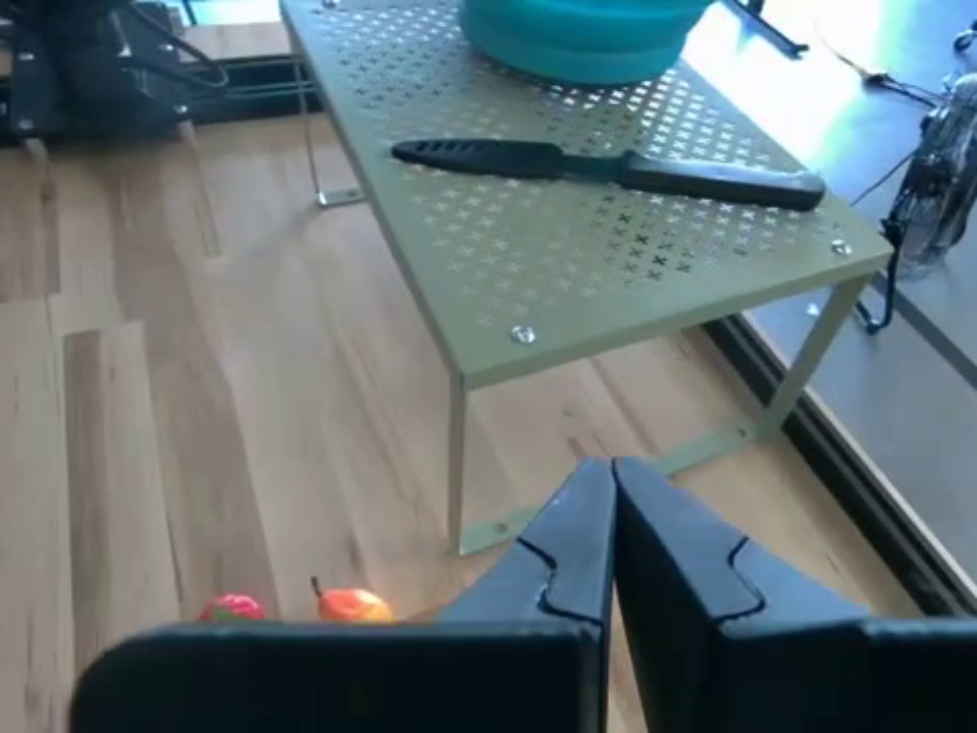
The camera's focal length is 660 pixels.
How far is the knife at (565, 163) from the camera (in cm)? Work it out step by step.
Actual size ≈ 21.4 cm
Endpoints: (396, 144), (823, 193)
Apparent size = sqrt((823 - 396)^2 + (193 - 144)^2) = 430 px
Distance from the camera = focal length * actual size / apparent size = 660 * 21.4 / 430 = 32.8 cm
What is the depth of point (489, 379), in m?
0.252
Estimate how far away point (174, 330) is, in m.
0.421
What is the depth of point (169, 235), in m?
0.477
